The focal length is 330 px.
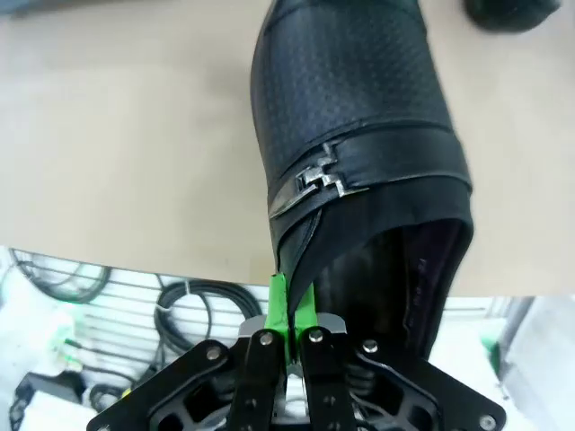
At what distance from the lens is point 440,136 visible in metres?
0.10

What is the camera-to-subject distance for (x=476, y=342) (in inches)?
20.49

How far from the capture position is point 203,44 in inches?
9.75

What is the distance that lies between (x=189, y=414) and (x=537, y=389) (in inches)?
78.29

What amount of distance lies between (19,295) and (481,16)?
802 mm

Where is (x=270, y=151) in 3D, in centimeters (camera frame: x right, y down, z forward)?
(-0.7, -3.1, 13.4)

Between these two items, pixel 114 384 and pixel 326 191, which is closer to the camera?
pixel 326 191

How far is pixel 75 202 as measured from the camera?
0.968ft

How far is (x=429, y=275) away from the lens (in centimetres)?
12.2

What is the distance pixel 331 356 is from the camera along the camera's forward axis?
9.2cm

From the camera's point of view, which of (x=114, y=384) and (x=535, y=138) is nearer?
(x=535, y=138)

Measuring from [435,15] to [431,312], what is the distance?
270mm

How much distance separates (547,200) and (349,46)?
1.140 ft

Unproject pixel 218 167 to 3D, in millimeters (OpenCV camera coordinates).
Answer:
(-63, -52, 288)

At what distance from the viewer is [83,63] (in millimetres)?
244

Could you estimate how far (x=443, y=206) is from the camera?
0.324 ft

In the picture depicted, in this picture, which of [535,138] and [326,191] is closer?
[326,191]
